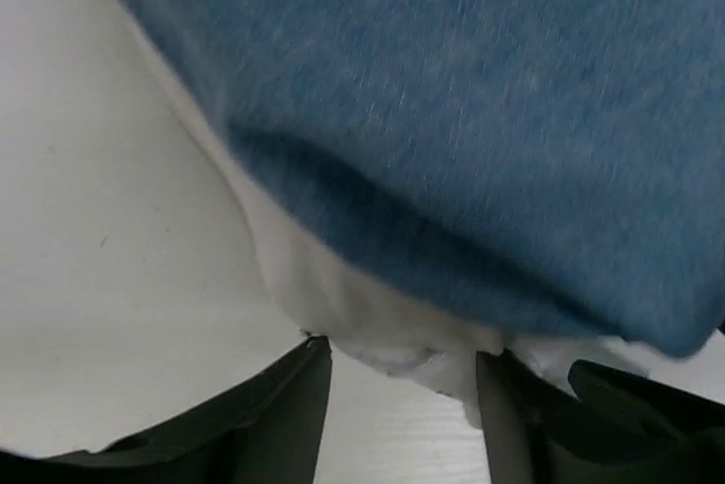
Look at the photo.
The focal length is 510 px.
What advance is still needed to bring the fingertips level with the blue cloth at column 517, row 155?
11 millimeters
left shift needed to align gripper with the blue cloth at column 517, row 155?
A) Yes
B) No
B) No
